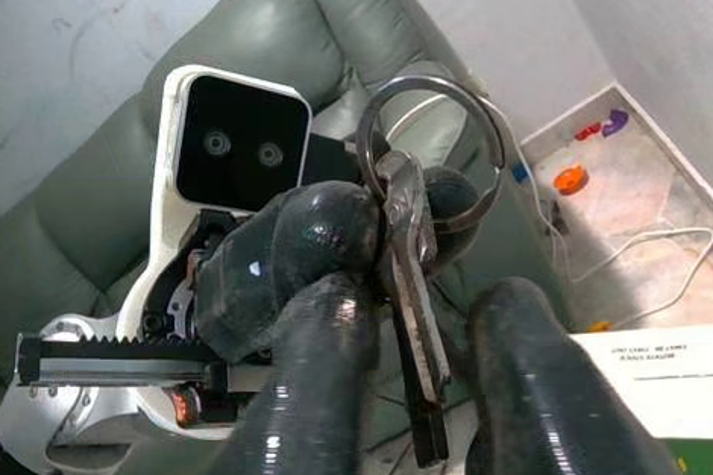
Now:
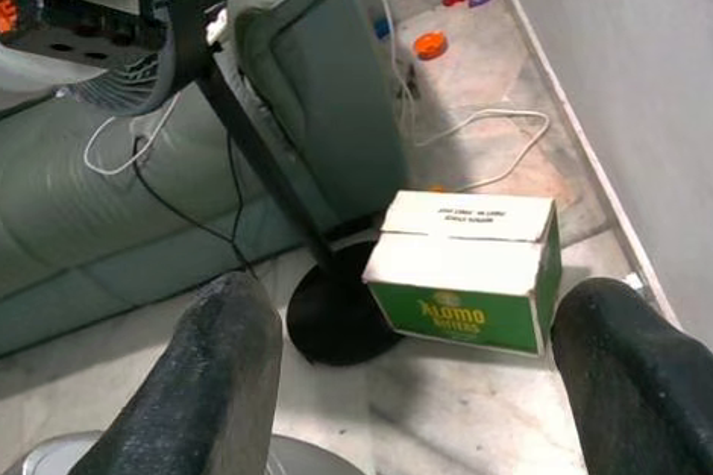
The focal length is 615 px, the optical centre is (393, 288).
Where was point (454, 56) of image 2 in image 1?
[597, 186]
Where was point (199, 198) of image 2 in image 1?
hidden
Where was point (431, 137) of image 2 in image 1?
[587, 270]
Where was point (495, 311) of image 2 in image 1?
[699, 458]
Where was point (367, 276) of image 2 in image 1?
hidden
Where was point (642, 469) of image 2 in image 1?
on the gripper
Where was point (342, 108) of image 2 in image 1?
[494, 263]
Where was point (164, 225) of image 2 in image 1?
hidden
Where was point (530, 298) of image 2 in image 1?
out of view
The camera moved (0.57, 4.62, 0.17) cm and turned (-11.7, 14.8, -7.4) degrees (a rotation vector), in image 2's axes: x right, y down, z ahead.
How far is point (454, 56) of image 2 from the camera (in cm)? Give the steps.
Match in image 1: (597, 186)
Lens distortion: small
Corrected for the turn = (597, 186) rotated by (11.7, -14.8, 7.4) degrees = (456, 77)
Shift in y = 77 − 56 = 21 px
Pixels from centre = 77 − 288 = -211 px
Depth = (focal length × move down − pixels from centre × move ahead) / shift = (615 × 4.62 − (-211) × 0.17) / 21 = (2841.3 − (-35.87)) / 21 = 2877.17 / 21 = 137.0 cm
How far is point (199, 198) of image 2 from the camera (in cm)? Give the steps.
Match in image 1: hidden, so can't triangulate
Estimated depth ≈ 96.7 cm
